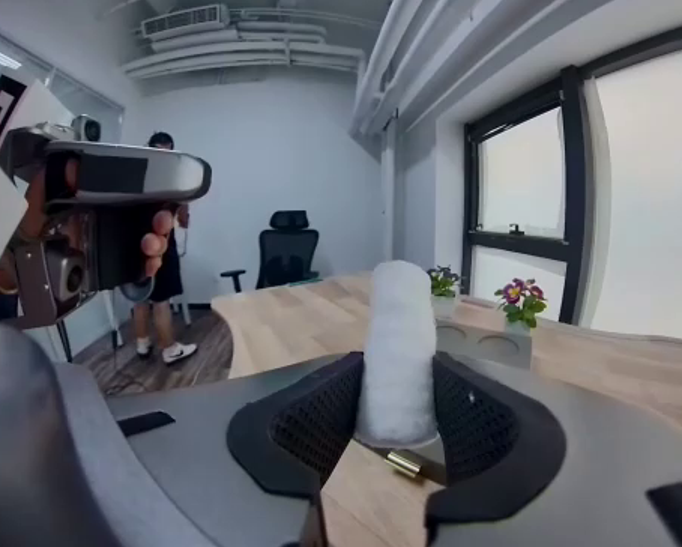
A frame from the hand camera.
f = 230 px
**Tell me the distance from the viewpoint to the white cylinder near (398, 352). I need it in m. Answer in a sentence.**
The white cylinder near (398, 352) lies at roughly 0.103 m from the camera.

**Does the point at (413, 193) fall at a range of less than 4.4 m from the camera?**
Yes.

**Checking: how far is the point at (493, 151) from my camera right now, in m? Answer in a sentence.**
The z-distance from the camera to the point at (493, 151) is 1.186 m.

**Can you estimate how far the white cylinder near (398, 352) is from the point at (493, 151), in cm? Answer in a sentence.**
The real-world distance between the point at (493, 151) and the white cylinder near (398, 352) is approximately 172.3 cm.

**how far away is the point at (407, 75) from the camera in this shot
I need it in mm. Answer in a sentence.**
Along the camera's viewing axis, the point at (407, 75) is 1107 mm out.

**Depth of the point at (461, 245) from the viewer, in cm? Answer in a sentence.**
The depth of the point at (461, 245) is 161.7 cm.

